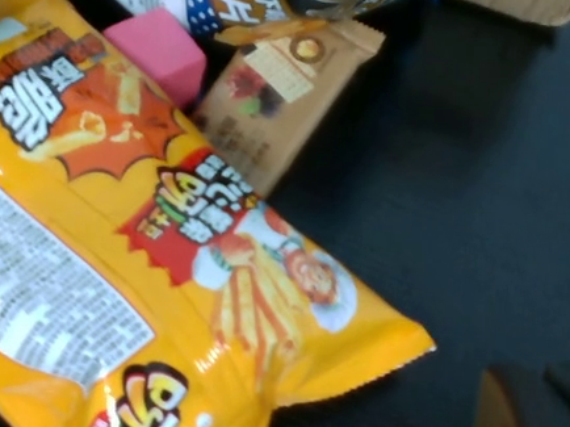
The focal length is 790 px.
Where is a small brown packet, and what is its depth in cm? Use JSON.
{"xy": [279, 86], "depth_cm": 39.4}
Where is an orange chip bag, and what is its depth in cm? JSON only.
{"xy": [95, 269], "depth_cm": 29.0}
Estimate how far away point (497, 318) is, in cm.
36.8
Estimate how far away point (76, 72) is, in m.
0.343
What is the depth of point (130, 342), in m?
0.274
